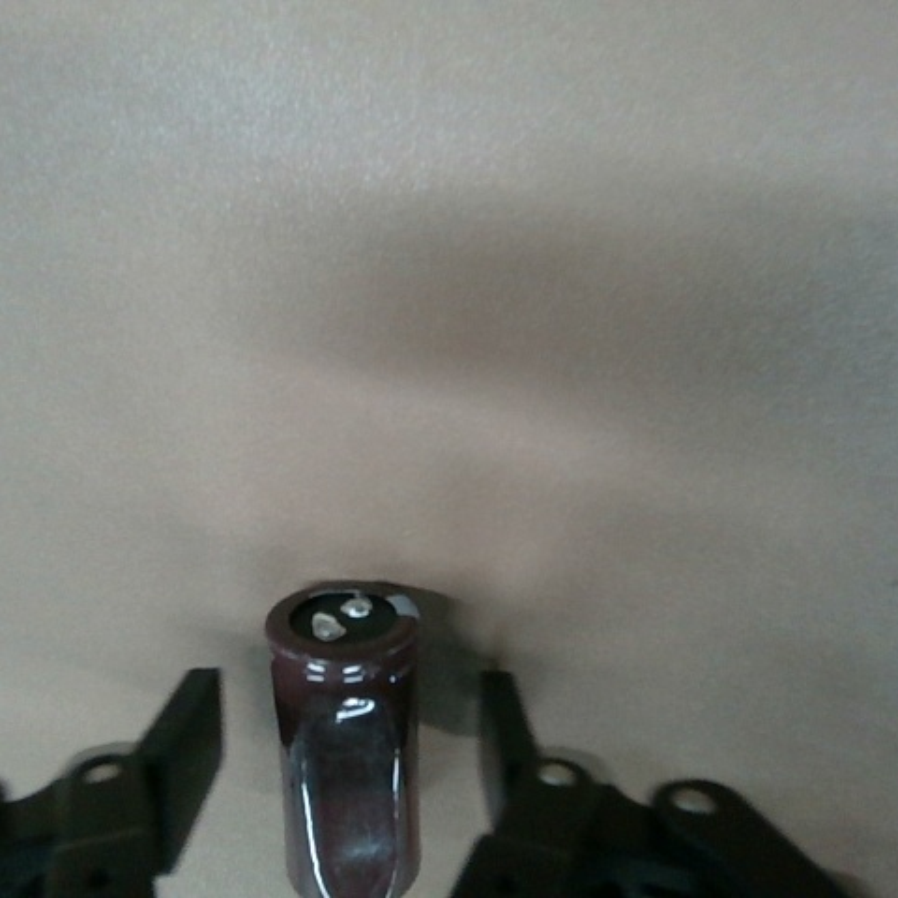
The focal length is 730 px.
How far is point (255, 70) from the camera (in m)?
0.128
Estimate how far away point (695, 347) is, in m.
0.129
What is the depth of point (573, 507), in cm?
14.2
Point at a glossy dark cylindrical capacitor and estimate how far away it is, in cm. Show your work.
Location: (343, 732)
Edge pixels: (281, 739), (416, 739)
Apparent size = 416 - 281 = 135 px
Real size: about 2.6 cm
Depth = focal length * real size / apparent size = 730 * 2.6 / 135 = 14.1 cm
